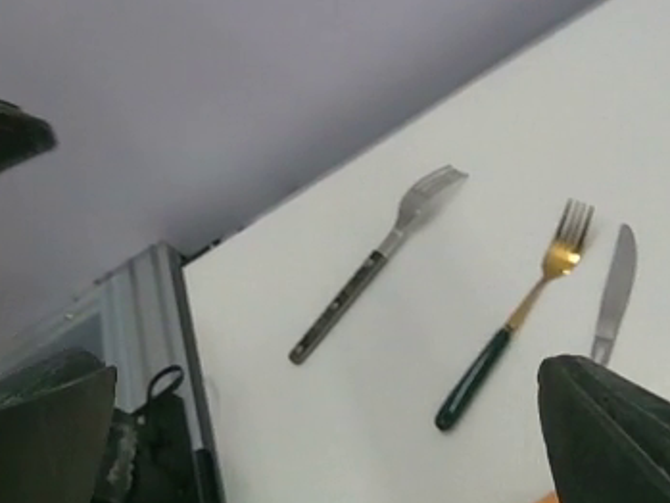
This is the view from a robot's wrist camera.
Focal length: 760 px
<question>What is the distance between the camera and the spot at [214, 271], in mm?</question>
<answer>About 733 millimeters</answer>
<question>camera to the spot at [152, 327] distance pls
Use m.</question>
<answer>About 0.729 meters</answer>
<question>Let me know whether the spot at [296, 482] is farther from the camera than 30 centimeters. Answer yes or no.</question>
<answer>Yes</answer>
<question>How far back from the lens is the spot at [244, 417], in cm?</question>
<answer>About 61.6 centimeters</answer>
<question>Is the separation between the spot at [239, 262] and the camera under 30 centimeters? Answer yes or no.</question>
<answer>No</answer>
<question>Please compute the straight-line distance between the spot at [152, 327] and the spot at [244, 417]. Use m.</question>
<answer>About 0.165 meters</answer>
